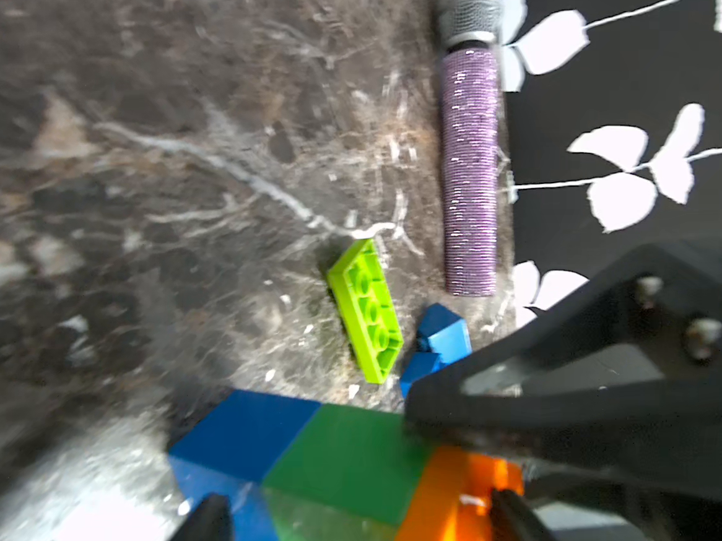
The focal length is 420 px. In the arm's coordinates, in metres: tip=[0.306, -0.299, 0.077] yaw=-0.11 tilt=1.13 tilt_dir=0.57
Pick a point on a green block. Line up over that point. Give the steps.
Green block: at (347, 465)
Spot straight below the gripper: (351, 507)
Error right in the image ≈ 0.004 m
Error up in the image ≈ 0.008 m
Image right, in the arm's axes = (cos(yaw), sin(yaw)) = (cos(-0.11), sin(-0.11)) = (0.994, -0.110)
Image up, in the arm's axes = (-sin(yaw), cos(yaw)) = (0.110, 0.994)
Move = error right × image right + error up × image up = 0.004 × (0.994, -0.110) + 0.008 × (0.110, 0.994) = (0.005, 0.008) m
Goal = tip + move = (0.306, -0.299) + (0.005, 0.008) = (0.311, -0.291) m
Distance to move = √(0.005² + 0.008²) = 0.009 m
Lined up already (within 0.02 m)? 0.009 < 0.02, so yes
